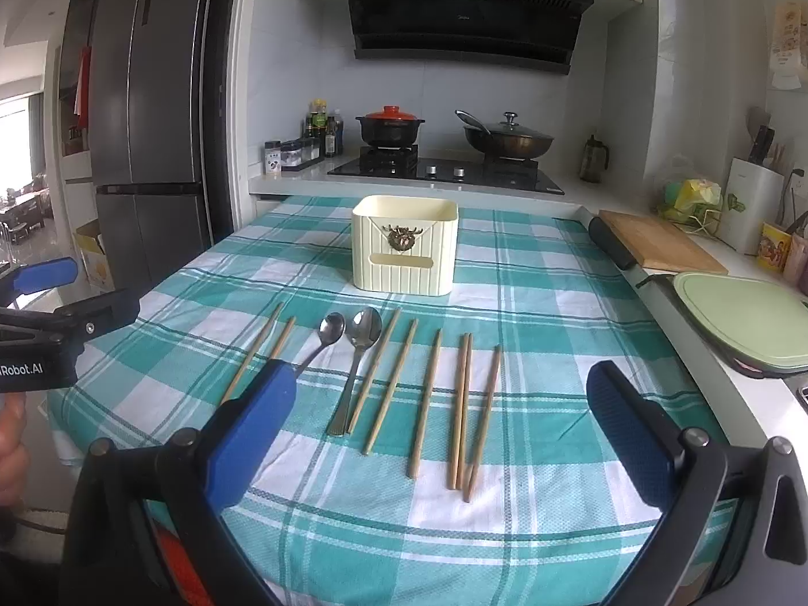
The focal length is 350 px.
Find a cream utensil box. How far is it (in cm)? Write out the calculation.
Position in the image: (402, 239)
Edge pixels: (352, 241), (455, 248)
Size in pixels = sqrt((455 - 352)**2 + (248 - 241)**2) = 103 px
Physical size ~ 15.7 cm
Depth = focal length * physical size / size in pixels = 350 * 15.7 / 103 = 53.3 cm
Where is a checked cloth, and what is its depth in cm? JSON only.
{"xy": [335, 524], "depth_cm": 20.8}
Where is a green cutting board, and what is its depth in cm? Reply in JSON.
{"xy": [721, 301], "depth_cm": 42.8}
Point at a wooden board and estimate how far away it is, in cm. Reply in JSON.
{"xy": [654, 241], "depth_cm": 63.9}
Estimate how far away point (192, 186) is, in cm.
96.4
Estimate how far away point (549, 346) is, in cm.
45.2
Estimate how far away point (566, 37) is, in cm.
110.1
